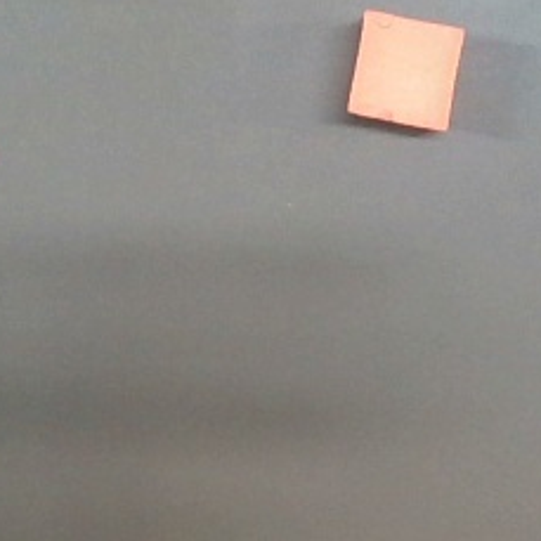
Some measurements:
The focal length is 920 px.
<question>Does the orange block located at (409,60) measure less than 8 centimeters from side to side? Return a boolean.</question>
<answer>True</answer>
